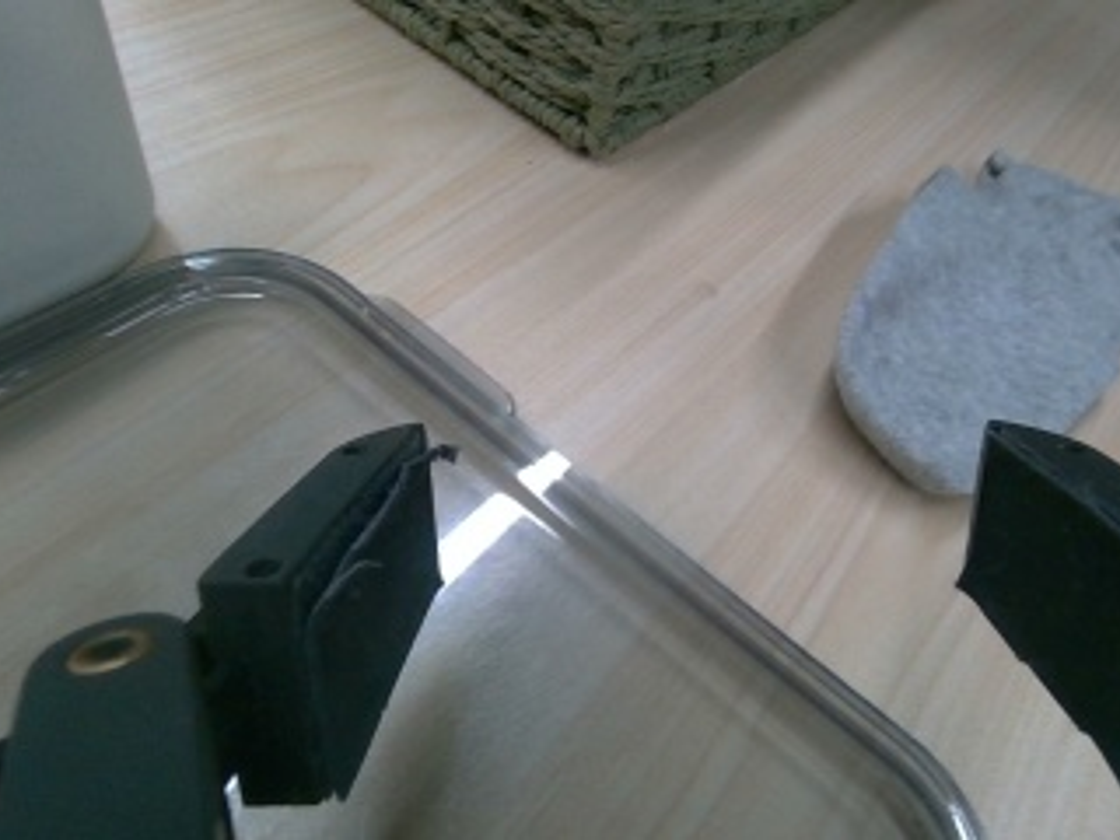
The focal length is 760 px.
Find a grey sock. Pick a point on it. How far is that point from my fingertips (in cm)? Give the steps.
Where the fingertips would meet: at (695, 470), depth ≈ 11.4 cm
Grey sock: at (999, 306), depth ≈ 21.7 cm
Forward = object depth - fingertip depth = 21.7 - 11.4 = 10.3 cm
Right of the fingertips ≈ 9.6 cm
Down from the fingertips ≈ -4.0 cm
Distance = √(forward² + right² + down²) = √(10.3² + 9.6² + (-4.0)²) = 14.6 cm
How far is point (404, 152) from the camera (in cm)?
20.3
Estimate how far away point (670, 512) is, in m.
0.16
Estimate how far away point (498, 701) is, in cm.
13.0
